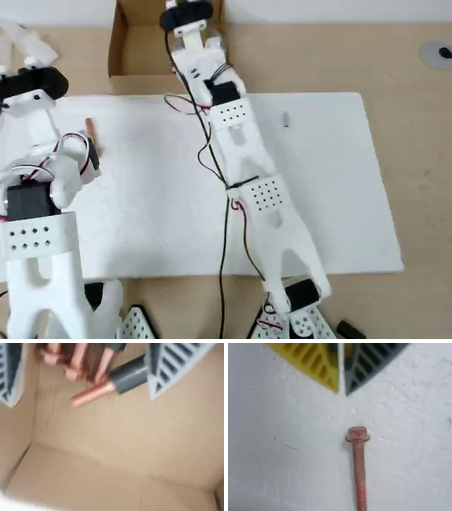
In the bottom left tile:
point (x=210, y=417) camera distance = 5.6in
